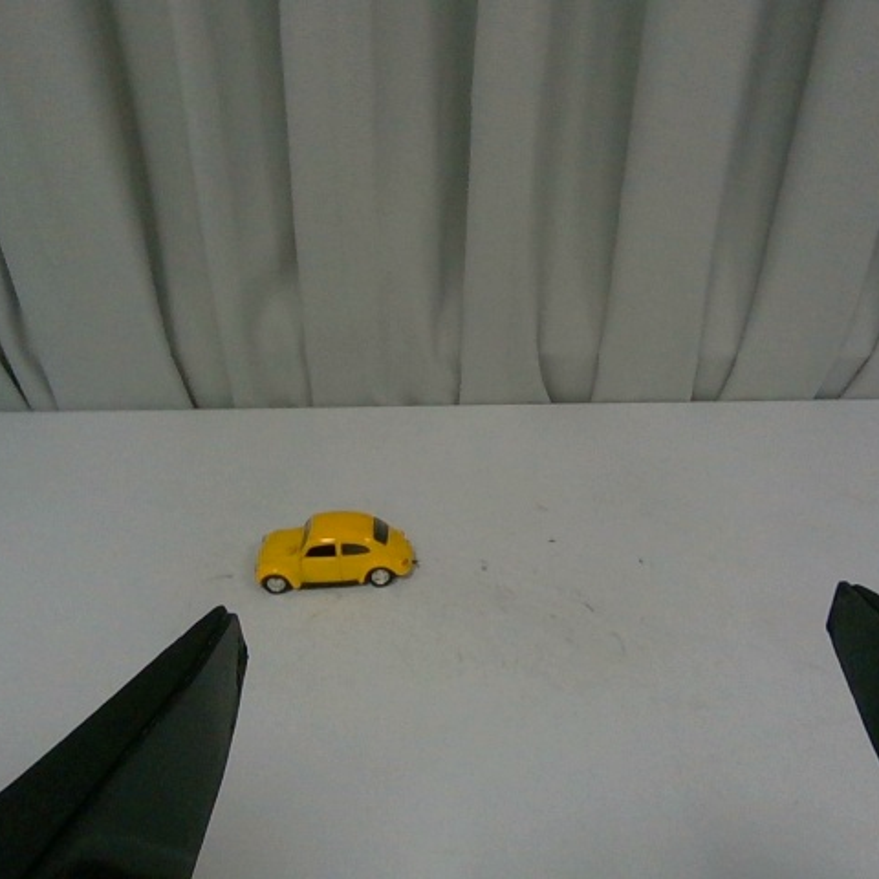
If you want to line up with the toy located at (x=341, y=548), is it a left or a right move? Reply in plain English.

For the toy located at (x=341, y=548), it's left.

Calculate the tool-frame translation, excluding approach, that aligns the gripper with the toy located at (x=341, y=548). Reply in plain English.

Move the gripper 7.7 centimeters to the left and 22.7 centimeters down.

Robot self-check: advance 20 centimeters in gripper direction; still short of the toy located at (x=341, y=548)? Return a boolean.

True

